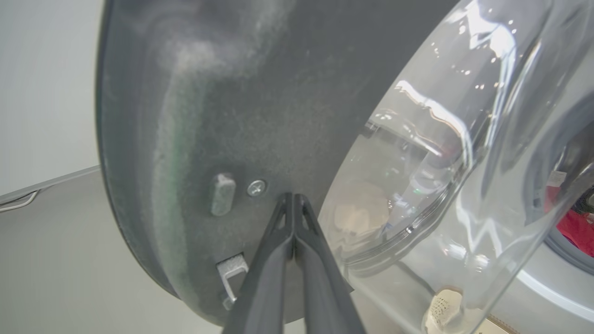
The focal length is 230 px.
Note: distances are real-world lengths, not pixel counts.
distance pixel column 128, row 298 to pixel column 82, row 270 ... 0.131 m.
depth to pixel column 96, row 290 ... 0.435 m.
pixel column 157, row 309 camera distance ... 0.434 m.
